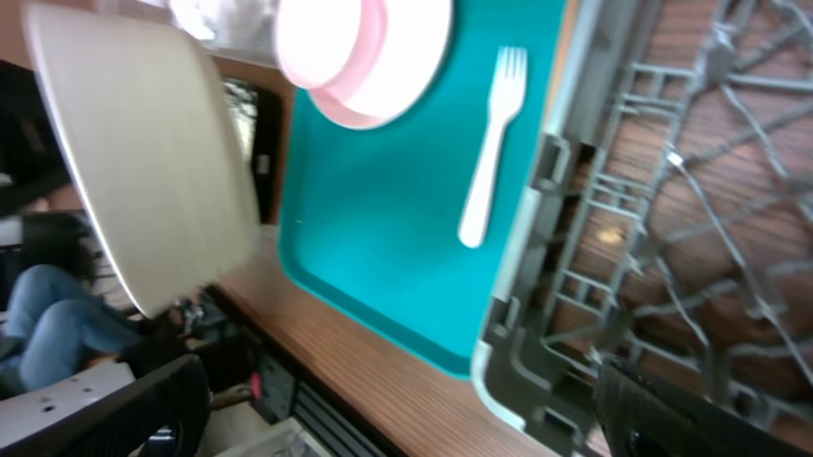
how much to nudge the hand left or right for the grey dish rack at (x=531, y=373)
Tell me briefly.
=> 0.084 m right, more or less.
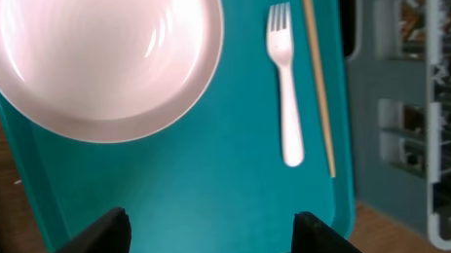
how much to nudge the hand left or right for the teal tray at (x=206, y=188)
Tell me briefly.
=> 0.006 m left, more or less.
